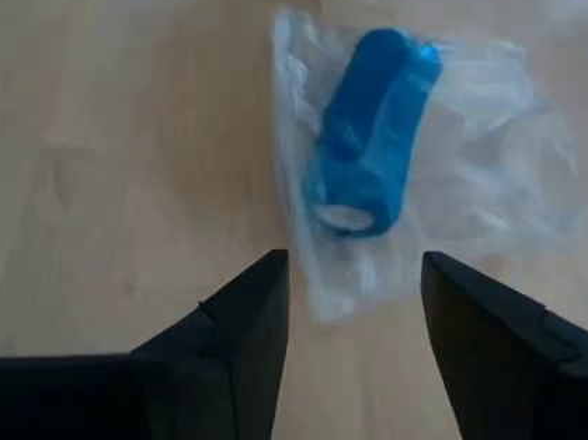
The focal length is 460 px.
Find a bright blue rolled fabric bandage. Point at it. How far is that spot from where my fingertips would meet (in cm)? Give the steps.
Where the fingertips would meet: pixel (356, 267), depth ≈ 10.9 cm
Bright blue rolled fabric bandage: pixel (368, 133), depth ≈ 18.9 cm
Ahead = object depth − fingertip depth = 18.9 − 10.9 = 8.0 cm
Right of the fingertips ≈ 1.3 cm
Down from the fingertips ≈ -4.2 cm
Total distance = √(ahead² + right² + down²) = √(8.0² + 1.3² + (-4.2)²) = 9.1 cm
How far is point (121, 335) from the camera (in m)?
0.157
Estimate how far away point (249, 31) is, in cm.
25.4
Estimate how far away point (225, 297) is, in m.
0.077
